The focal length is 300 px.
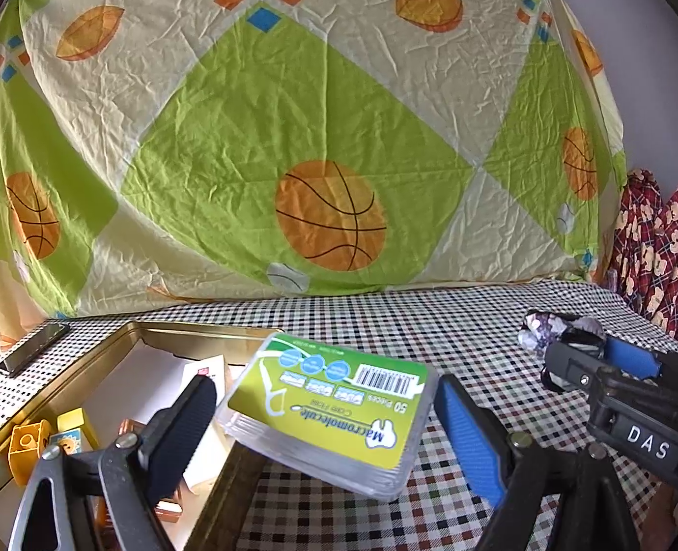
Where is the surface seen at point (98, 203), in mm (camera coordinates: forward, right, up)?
(339, -362, 118)

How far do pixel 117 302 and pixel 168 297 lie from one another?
3.70 inches

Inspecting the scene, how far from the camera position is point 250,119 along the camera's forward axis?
341 millimetres

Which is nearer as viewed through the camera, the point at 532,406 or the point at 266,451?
the point at 266,451

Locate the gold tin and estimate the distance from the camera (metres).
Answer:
[102, 349], 0.228 metres

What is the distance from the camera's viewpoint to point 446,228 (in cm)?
44.1

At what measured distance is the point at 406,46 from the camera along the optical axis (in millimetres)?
347

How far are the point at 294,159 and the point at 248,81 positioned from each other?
130 millimetres

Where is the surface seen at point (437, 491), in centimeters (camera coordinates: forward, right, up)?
(14.9, 6.6, -13.7)

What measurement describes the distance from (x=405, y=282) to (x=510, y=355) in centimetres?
21.0

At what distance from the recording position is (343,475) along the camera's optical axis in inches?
3.17

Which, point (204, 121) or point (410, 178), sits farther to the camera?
point (410, 178)

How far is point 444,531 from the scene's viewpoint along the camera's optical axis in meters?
0.12

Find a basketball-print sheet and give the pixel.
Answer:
[323, 132]

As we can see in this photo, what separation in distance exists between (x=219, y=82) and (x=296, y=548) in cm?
47.8

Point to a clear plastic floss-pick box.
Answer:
[333,413]

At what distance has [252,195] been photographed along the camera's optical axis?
0.38 meters

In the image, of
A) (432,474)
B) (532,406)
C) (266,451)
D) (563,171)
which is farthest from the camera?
(563,171)

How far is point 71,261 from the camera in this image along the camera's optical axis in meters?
0.34

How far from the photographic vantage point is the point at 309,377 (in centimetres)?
10.7
